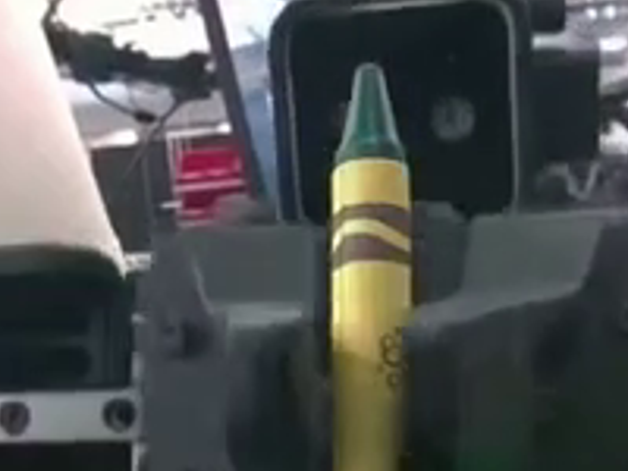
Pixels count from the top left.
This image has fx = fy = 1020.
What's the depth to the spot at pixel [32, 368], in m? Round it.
0.19 meters

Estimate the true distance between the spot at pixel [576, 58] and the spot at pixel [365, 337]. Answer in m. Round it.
0.11 meters

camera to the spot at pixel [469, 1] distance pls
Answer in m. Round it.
0.20 meters

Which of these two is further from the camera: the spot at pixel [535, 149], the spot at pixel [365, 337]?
The spot at pixel [535, 149]

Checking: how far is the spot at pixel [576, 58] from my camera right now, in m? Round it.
0.20 meters

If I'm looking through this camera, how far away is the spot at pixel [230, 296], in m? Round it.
0.15 meters

